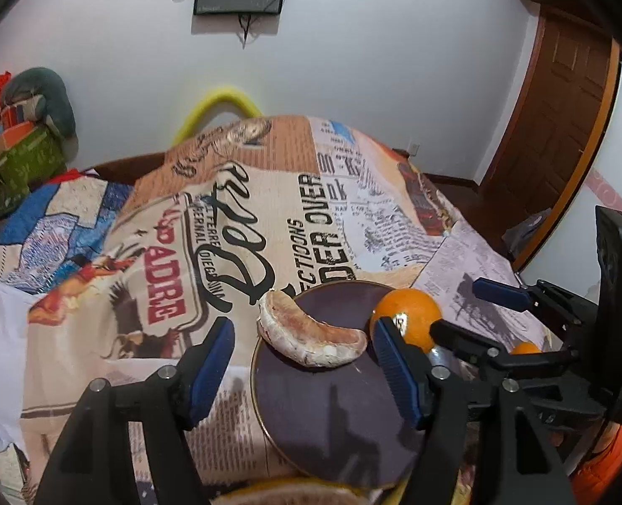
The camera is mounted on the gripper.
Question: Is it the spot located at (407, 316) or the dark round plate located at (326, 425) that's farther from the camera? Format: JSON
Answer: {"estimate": "spot located at (407, 316)"}

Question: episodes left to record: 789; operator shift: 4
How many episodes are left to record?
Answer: There are 789 episodes left to record.

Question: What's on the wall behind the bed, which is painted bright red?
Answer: The wall is pale, not red; a dark device is mounted on it.

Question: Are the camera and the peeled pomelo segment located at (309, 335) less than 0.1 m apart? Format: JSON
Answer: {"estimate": false}

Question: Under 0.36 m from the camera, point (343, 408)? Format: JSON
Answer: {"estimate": true}

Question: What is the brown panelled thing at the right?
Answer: A door

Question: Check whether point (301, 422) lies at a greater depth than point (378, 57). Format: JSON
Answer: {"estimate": false}

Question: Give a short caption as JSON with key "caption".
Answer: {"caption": "Black grippers with blue pads near fruit and a dark plate on newspaper-print fabric"}

